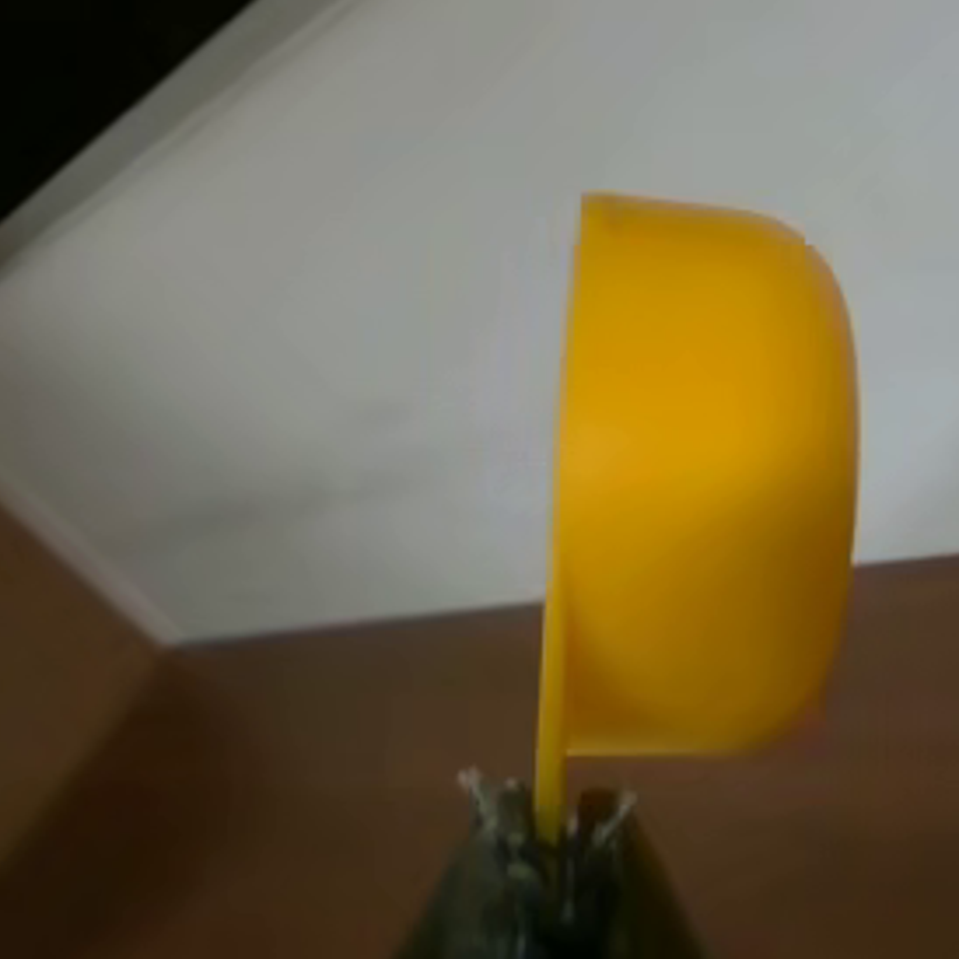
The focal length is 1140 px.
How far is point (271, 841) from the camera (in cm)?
73.0
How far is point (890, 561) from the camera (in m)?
0.58
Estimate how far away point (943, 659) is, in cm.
50.7
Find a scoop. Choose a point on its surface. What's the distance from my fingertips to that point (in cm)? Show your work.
Where the fingertips would meet: pixel (569, 842), depth ≈ 9.5 cm
Scoop: pixel (708, 421), depth ≈ 9.5 cm
Forward = object depth - fingertip depth = 9.5 - 9.5 = 0.0 cm
Right of the fingertips ≈ 1.2 cm
Down from the fingertips ≈ -3.5 cm
Distance = sqrt(forward^2 + right^2 + down^2) = sqrt(0.0^2 + 1.2^2 + (-3.5)^2) = 3.7 cm
